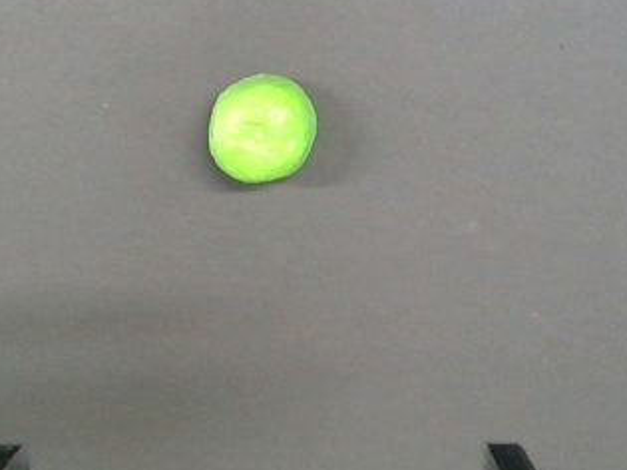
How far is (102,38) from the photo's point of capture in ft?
1.843

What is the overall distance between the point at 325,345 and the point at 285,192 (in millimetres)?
126

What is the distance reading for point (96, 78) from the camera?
56.8 cm

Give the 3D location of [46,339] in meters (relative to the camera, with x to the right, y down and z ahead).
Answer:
(-0.213, 0.083, 0.612)

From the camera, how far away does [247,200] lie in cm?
58.8

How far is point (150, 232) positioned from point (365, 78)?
0.201m

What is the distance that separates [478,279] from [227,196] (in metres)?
0.204

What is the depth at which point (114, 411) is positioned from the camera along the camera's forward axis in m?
0.625

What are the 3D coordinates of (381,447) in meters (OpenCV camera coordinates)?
(0.054, 0.171, 0.632)

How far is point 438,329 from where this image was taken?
2.004ft

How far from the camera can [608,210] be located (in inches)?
23.25

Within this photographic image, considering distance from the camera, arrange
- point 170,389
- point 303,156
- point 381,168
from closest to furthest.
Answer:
point 303,156
point 381,168
point 170,389

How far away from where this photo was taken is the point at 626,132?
577 millimetres

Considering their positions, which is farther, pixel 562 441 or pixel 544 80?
pixel 562 441

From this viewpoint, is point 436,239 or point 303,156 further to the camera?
point 436,239

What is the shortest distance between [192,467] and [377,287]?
0.699 feet

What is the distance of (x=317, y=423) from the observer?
0.628 metres

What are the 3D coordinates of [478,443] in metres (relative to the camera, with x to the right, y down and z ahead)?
(0.133, 0.167, 0.632)

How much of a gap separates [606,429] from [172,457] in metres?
0.351

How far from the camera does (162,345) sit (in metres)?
0.613

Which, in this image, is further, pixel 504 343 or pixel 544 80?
pixel 504 343

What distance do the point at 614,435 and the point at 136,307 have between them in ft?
1.296

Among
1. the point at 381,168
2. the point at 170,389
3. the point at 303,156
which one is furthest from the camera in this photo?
the point at 170,389
